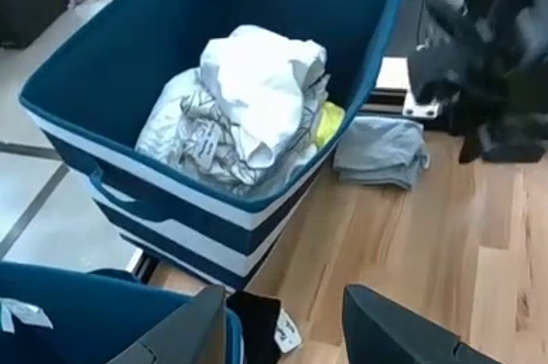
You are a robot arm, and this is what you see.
How far to the side of the end effector does the small tag located at column 7, row 318 lie? Give it in centimeters. No need to be exact.
Left: 23 centimetres.
How far above or below the gripper's pointing line is the small tag located at column 7, row 318 in the wrist camera image? Give it in centimeters. No need to be exact.
Down: 16 centimetres.
Checking: how far is the small tag located at column 7, row 318 from my camera right now? Give it in centimeters. No need to be exact.
~41 centimetres.
